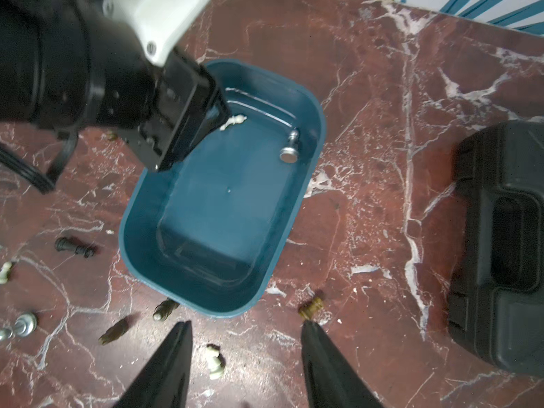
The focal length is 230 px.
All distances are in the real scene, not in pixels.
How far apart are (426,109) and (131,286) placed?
444 mm

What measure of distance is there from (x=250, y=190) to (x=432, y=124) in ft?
0.825

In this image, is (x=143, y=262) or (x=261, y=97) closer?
(x=143, y=262)

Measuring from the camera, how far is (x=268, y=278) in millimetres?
238

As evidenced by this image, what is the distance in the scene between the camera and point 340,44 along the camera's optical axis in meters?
0.334

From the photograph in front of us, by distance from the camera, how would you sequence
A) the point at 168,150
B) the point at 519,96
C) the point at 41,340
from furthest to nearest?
the point at 519,96, the point at 41,340, the point at 168,150

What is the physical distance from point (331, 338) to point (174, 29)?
0.327 m

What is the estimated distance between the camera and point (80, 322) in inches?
11.02

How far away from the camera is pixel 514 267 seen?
0.921ft

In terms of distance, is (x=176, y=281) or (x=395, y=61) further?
(x=395, y=61)

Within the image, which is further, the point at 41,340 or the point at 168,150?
the point at 41,340

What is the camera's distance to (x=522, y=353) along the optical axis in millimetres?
248

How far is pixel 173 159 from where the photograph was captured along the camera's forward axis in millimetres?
153

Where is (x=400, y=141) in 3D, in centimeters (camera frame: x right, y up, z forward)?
(16.6, 7.7, 32.7)

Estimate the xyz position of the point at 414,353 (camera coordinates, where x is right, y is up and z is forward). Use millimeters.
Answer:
(168, -167, 306)

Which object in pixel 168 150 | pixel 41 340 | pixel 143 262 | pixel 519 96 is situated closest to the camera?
pixel 168 150

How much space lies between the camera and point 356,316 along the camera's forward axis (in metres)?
0.305

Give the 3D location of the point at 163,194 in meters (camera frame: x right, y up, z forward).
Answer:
(-0.141, 0.011, 0.289)

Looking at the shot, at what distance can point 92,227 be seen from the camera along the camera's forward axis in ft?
0.953

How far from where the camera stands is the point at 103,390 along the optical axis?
0.276 metres

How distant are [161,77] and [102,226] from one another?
0.816ft

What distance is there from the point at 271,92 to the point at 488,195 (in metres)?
0.258

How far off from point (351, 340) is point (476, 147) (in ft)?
0.838
